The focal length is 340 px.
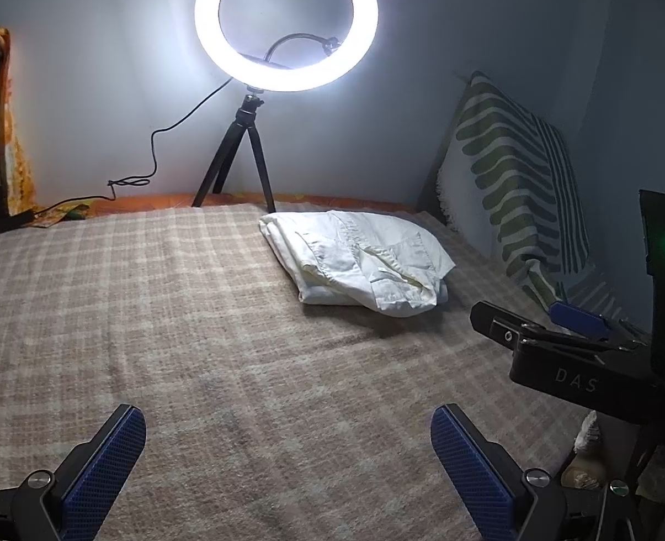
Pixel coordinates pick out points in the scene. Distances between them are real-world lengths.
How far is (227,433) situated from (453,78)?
2.865 ft

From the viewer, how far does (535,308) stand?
605 millimetres

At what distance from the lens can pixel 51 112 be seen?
1.186ft

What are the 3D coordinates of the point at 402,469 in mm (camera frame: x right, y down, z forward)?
(62, 160, 240)

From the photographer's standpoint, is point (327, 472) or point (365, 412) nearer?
point (327, 472)

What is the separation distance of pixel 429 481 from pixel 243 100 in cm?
61.0

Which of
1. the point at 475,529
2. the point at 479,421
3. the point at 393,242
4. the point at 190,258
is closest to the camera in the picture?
the point at 475,529

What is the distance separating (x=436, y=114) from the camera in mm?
760

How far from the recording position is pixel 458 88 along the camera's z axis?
741mm

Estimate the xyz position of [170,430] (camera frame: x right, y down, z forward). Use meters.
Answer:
(-0.120, 0.119, 0.212)

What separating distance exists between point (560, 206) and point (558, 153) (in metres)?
0.193

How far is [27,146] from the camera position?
36.4 cm

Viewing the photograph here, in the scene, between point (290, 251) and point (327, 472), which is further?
point (290, 251)

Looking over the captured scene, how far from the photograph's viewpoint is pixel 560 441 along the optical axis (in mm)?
317

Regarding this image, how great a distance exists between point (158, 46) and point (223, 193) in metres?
0.317

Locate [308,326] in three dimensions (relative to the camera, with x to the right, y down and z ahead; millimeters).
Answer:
(-26, 60, 358)

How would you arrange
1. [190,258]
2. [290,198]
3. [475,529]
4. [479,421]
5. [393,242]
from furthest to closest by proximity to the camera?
1. [290,198]
2. [393,242]
3. [190,258]
4. [479,421]
5. [475,529]

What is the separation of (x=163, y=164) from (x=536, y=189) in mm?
860

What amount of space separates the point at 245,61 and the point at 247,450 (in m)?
0.508

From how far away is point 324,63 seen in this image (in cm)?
44.1

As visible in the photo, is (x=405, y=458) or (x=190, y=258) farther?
(x=190, y=258)

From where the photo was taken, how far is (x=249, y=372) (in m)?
0.283

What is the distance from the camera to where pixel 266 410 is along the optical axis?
0.837 feet
